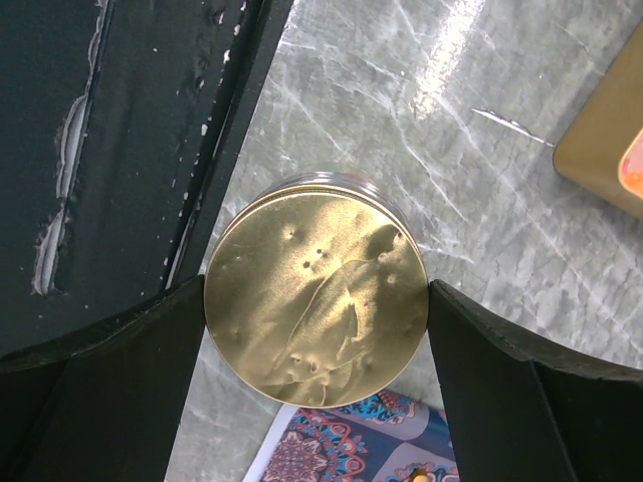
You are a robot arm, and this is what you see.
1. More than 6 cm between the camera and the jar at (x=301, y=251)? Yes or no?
yes
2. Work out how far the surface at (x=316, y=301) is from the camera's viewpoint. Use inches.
approximately 5.3 in
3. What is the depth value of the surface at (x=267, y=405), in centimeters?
approximately 26.2 cm
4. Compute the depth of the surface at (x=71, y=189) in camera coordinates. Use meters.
approximately 0.215 m
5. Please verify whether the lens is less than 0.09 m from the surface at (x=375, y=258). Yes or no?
no
